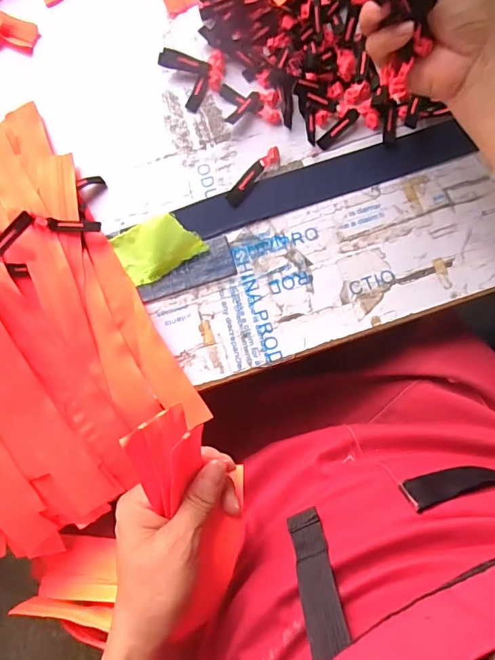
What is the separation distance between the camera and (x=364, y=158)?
417mm

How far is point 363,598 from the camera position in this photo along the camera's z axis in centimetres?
27.4

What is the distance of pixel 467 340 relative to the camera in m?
0.433

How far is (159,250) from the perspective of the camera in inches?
15.44

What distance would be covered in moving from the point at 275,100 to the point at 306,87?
1.22 inches

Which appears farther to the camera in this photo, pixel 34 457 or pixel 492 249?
pixel 492 249

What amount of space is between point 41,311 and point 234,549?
0.804 feet

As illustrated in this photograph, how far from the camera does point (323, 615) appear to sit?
0.266 meters

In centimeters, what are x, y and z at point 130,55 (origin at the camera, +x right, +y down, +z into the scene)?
(-12.0, -28.1, 44.8)

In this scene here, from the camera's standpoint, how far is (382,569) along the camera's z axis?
284 millimetres

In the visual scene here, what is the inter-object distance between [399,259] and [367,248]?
1.18 inches

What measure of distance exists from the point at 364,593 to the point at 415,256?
0.908 feet

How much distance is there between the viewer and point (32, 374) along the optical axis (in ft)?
1.169

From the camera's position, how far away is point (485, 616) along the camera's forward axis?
187 mm

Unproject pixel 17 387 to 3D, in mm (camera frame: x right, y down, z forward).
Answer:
(-185, 47, 352)

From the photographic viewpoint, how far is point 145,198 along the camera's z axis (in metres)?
0.420

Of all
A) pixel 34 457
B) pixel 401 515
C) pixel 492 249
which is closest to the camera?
pixel 401 515

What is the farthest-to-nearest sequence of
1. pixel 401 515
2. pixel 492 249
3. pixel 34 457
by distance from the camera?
pixel 492 249, pixel 34 457, pixel 401 515

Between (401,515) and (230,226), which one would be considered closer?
(401,515)

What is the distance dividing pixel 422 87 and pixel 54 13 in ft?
1.263

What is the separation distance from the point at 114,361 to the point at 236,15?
36.0 centimetres

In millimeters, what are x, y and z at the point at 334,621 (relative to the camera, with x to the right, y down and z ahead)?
(52, 174, 262)
